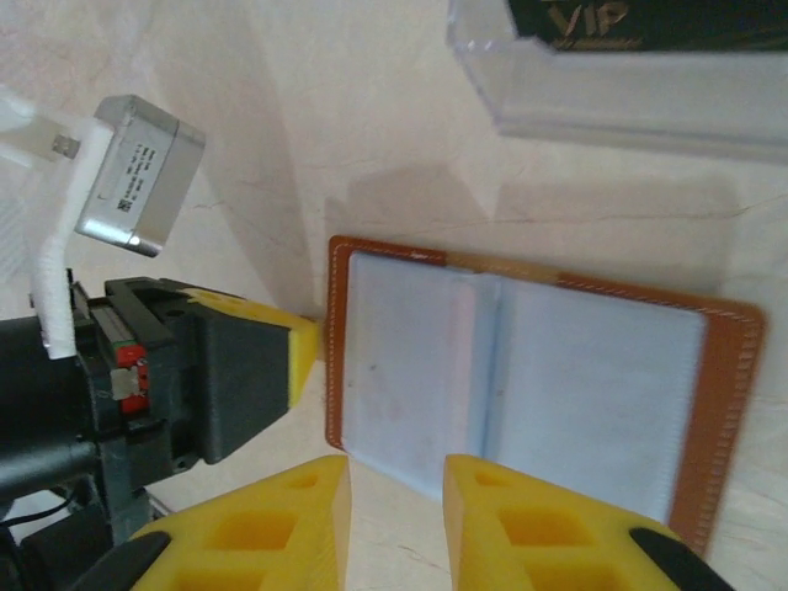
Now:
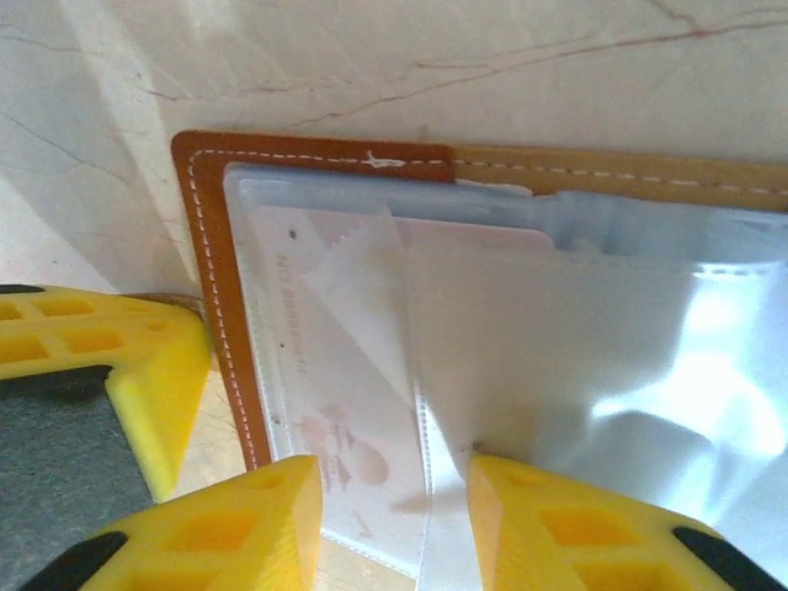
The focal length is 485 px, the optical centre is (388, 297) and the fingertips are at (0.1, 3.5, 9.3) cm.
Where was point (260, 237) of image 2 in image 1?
[360, 285]
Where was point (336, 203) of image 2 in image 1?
[395, 272]
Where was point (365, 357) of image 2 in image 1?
[399, 346]
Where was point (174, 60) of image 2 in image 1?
[337, 206]
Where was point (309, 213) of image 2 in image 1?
[385, 274]
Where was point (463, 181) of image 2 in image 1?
[449, 266]
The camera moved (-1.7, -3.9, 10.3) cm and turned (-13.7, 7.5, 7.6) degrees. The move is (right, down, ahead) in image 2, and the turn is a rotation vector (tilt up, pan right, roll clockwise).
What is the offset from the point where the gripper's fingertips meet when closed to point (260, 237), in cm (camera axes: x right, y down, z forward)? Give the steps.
Same point in image 1: (360, 285)
Lens distortion: small
Without the rotation = (360, 285) rotated by (13.7, -7.5, -7.6) degrees = (284, 173)
Shift in y = 173 - 237 = -64 px
Pixels from centre = 173 - 297 = -124 px
Depth = (focal length * move down - pixels from centre * move ahead) / shift = (485 * (-3.9) - (-124) * 10.3) / (-64) = (-1891.5 - (-1277.2)) / (-64) = -614.3 / (-64) = 9.6 cm
Right of the camera = (x - centre x) * depth / focal length = (260 - 388) * 9.6 / 485 = -2.5 cm
Down from the camera = (y - centre y) * depth / focal length = (237 - 297) * 9.6 / 485 = -1.2 cm
From the fingertips = (right, down, depth) - fingertips = (-2.5, -1.2, 9.6) - (0.1, 3.5, 9.3) = (-2.6, -4.7, 0.3) cm
Between the fingers? no
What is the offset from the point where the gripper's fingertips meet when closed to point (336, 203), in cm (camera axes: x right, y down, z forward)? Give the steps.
Same point in image 1: (395, 272)
Lens distortion: small
Without the rotation = (395, 272) rotated by (13.7, -7.5, -7.6) degrees = (319, 155)
Shift in y = 155 - 203 = -48 px
Pixels from centre = 155 - 297 = -142 px
Depth = (focal length * move down - pixels from centre * move ahead) / shift = (485 * (-3.9) - (-142) * 10.3) / (-48) = (-1891.5 - (-1462.6)) / (-48) = -428.9 / (-48) = 8.9 cm
Right of the camera = (x - centre x) * depth / focal length = (336 - 388) * 8.9 / 485 = -1.0 cm
Down from the camera = (y - centre y) * depth / focal length = (203 - 297) * 8.9 / 485 = -1.7 cm
From the fingertips = (right, down, depth) - fingertips = (-1.0, -1.7, 8.9) - (0.1, 3.5, 9.3) = (-1.1, -5.2, -0.4) cm
Between the fingers? no
